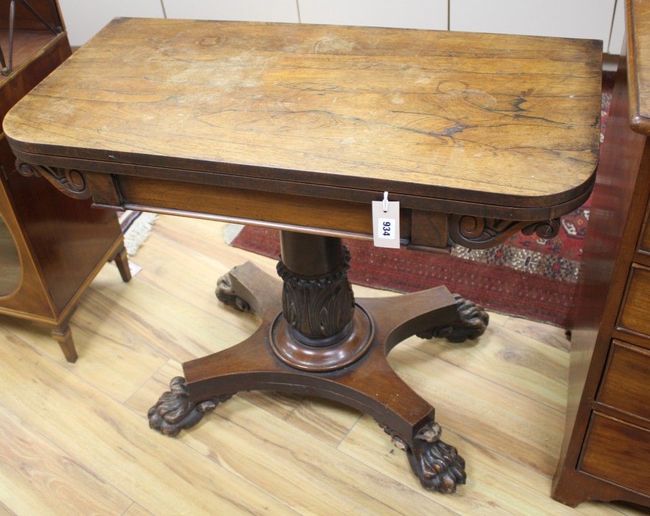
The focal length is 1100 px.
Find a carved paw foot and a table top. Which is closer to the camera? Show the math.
Carved paw foot: at (179, 409), depth ≈ 205.0 cm
Table top: at (327, 109), depth ≈ 169.7 cm
Compare the depths: 169.7 < 205.0
Closer: table top
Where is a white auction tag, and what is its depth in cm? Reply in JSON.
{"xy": [386, 223], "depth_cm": 158.4}
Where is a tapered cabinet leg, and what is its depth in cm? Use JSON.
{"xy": [65, 340], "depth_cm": 219.0}
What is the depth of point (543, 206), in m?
1.509
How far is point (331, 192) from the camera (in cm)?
158.5
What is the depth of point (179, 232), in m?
2.584
